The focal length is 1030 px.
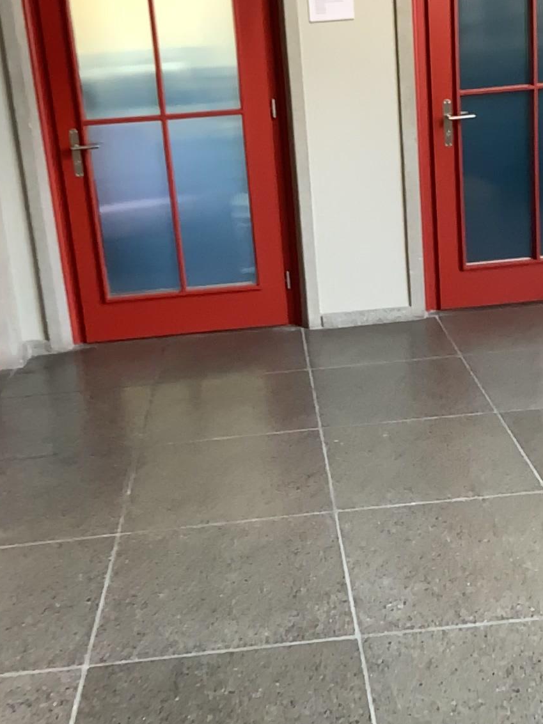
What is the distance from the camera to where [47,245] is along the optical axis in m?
5.03

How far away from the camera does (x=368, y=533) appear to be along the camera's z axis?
3.15 m

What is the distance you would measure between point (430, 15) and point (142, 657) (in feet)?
11.0

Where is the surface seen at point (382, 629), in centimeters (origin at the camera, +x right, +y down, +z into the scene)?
(29, 68, 268)

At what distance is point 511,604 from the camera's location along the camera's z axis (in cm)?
273

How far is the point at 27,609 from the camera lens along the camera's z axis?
2.96 metres

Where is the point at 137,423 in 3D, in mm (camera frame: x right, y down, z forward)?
(-530, 239, 4164)

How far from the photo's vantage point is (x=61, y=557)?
3.21 m

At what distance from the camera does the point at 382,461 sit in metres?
3.63

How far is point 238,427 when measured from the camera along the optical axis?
13.2 ft

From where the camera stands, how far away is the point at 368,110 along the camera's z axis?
4.84 metres

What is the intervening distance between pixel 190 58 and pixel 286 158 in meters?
0.66

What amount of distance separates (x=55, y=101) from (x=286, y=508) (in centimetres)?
250

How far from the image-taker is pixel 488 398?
408cm

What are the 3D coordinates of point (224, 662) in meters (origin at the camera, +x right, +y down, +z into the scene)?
(-0.11, 0.74, 2.62)

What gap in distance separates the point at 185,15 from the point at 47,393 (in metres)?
1.87
